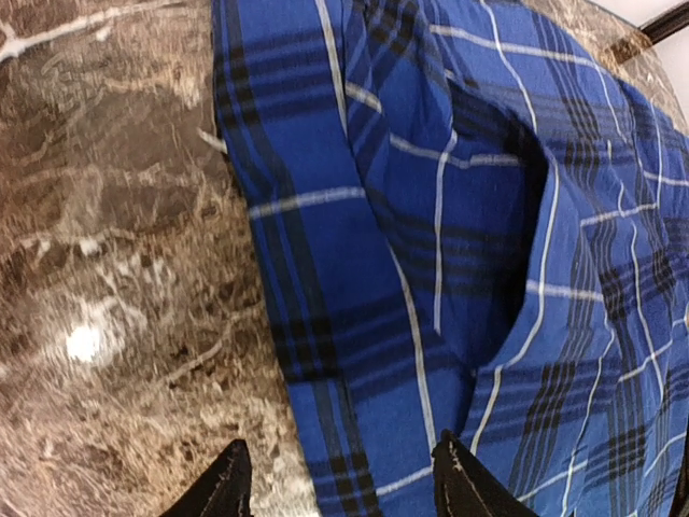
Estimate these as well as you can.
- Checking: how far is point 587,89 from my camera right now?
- Around 22.3 cm.
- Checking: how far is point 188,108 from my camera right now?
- Around 14.9 cm.
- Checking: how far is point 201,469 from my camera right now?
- Around 13.2 cm.
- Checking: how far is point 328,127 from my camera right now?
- Around 15.0 cm.
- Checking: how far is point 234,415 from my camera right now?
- Around 13.9 cm.
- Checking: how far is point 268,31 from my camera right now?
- Around 13.8 cm.
